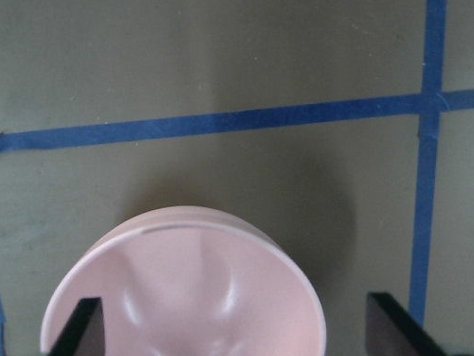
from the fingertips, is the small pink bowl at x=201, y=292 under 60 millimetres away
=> no
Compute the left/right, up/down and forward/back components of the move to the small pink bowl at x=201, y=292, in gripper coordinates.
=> left by 12 millimetres, down by 26 millimetres, forward by 67 millimetres
